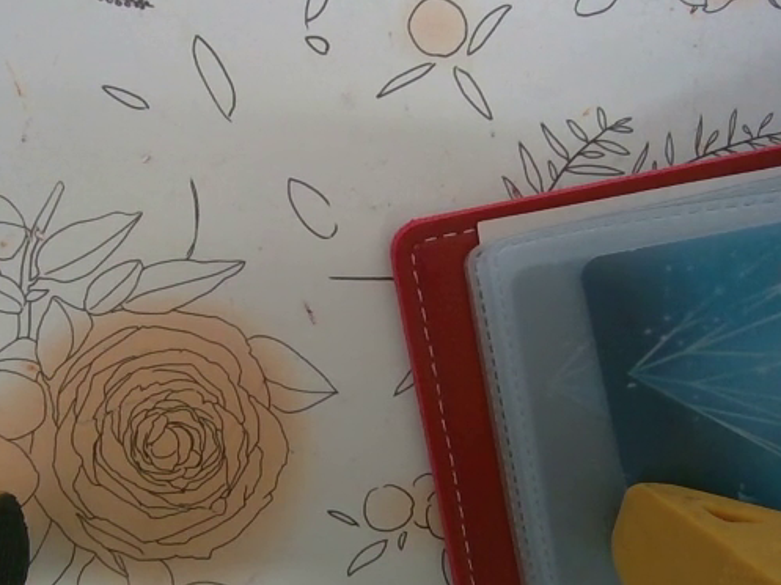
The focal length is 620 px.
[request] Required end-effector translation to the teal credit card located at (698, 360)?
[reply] right by 0.054 metres; up by 0.025 metres; forward by 0.006 metres
